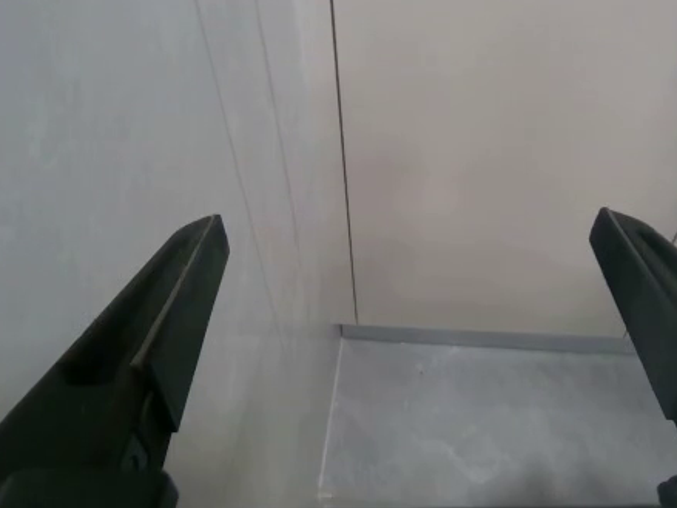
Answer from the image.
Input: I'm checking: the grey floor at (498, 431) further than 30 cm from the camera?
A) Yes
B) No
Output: A
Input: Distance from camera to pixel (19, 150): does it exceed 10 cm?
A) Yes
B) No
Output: A
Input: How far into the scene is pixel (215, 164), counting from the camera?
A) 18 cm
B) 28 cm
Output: B
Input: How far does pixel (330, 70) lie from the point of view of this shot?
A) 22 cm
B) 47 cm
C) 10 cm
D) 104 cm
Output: B
